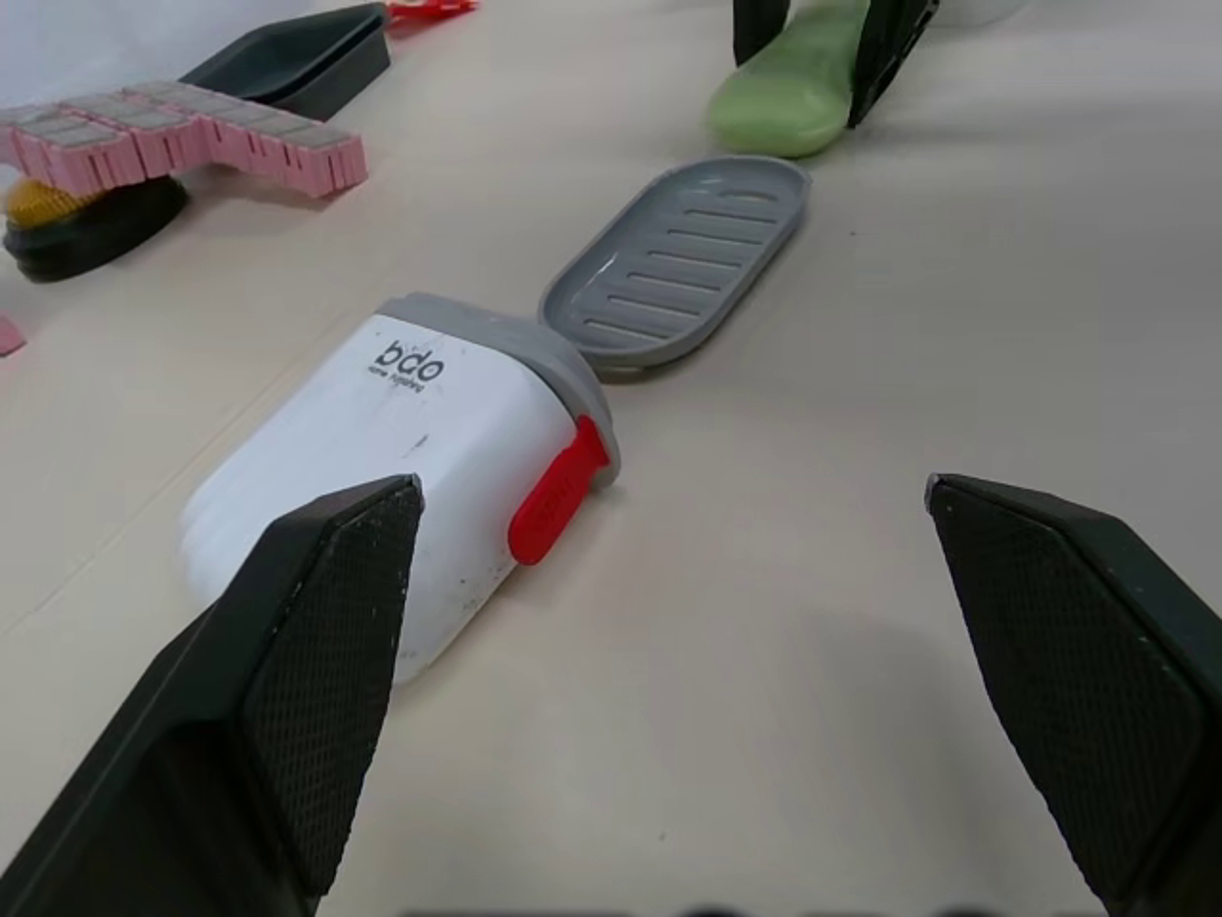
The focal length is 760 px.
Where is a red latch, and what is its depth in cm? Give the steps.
Position in the image: (545, 514)
Edge pixels: (515, 559), (597, 435)
Apparent size = √((597 − 515)² + (559 − 435)²) = 149 px
Actual size ≈ 3.1 cm
Distance from the camera = focal length × actual size / apparent size = 760 × 3.1 / 149 = 15.8 cm
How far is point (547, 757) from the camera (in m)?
0.134
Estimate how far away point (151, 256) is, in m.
0.322
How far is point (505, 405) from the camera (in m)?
0.149
